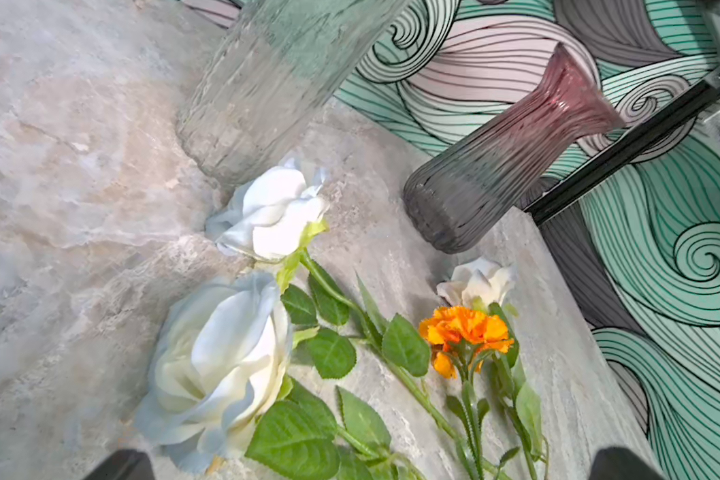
<question>Please check if the white rose near (x=218, y=369)'s width goes beyond 2.8 centimeters.</question>
<answer>yes</answer>
<question>Depth check: which is nearer the camera, the white rose near (x=218, y=369) or the purple vase?</question>
<answer>Looks like the white rose.</answer>
